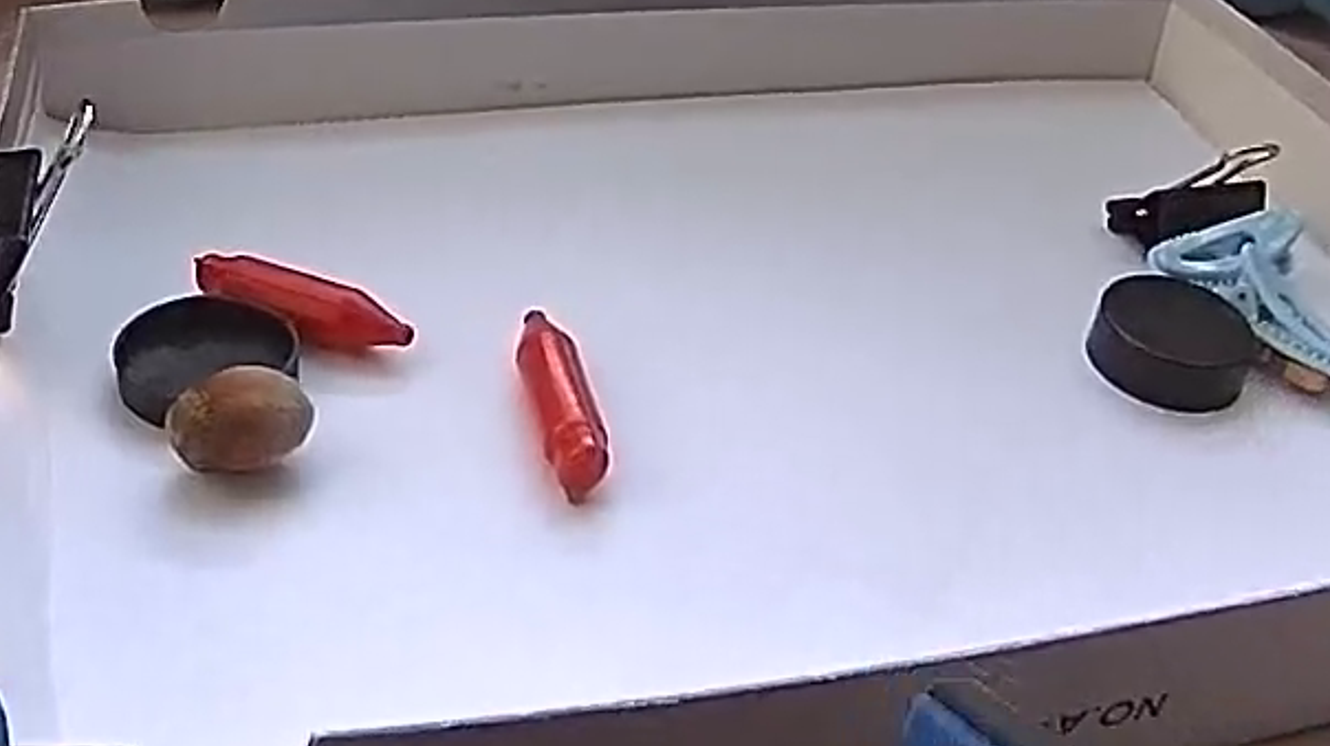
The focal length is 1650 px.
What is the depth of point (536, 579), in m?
0.26
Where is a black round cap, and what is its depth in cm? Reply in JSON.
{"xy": [1165, 339], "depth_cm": 29.9}
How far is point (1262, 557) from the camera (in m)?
0.26
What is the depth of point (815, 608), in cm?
25.4
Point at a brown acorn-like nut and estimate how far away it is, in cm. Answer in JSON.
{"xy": [236, 419], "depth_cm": 26.7}
